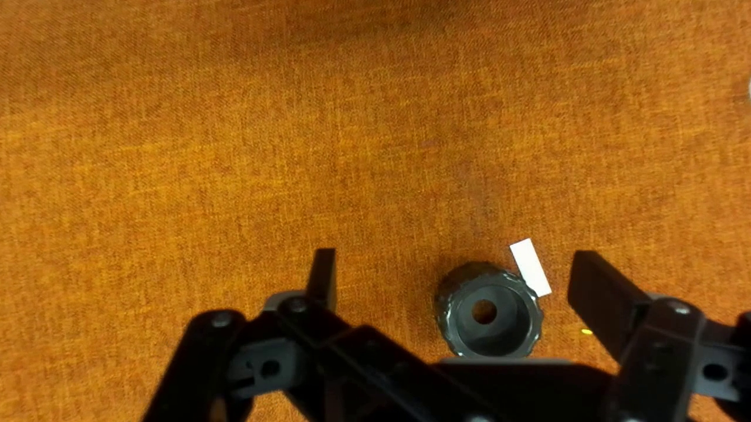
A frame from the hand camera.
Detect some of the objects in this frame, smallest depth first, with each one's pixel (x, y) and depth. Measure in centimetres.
black plastic knob: [482, 309]; 26.0 cm
white rectangular strip: [528, 264]; 26.6 cm

